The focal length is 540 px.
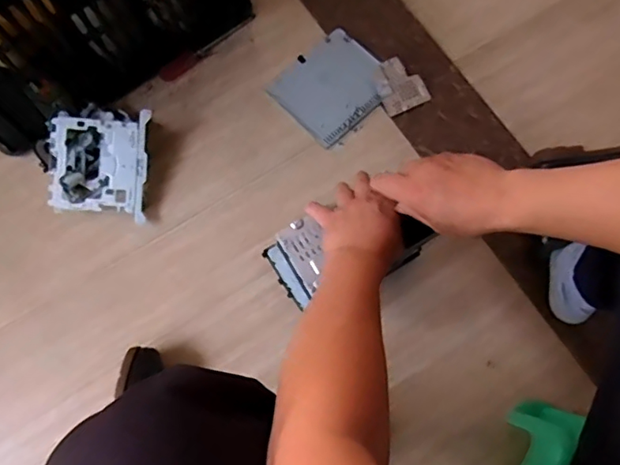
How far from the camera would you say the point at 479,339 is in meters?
0.807

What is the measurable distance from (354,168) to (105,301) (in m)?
0.431

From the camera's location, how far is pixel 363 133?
0.898m

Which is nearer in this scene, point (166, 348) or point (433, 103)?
point (166, 348)

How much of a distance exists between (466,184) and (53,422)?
2.158 feet

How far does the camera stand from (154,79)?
3.091 ft

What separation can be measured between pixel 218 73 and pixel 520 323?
639 mm

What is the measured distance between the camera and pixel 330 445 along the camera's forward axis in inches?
11.95

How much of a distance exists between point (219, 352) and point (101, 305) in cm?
19.1

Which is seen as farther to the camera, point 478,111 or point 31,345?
point 478,111

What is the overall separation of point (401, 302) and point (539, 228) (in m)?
0.405

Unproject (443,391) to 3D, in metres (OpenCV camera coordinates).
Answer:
(0.199, 0.238, 0.796)

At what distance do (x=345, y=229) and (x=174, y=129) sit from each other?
465 millimetres

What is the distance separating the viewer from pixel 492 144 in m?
0.895

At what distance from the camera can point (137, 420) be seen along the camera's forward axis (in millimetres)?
329

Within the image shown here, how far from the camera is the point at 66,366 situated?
0.797 meters

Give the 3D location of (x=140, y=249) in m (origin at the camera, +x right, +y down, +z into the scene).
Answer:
(-0.258, 0.026, 0.840)

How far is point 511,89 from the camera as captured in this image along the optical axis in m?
0.970

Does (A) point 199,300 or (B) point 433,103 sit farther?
(B) point 433,103

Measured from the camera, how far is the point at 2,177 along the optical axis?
891 mm

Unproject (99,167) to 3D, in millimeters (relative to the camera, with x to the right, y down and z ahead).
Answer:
(-322, -99, 849)
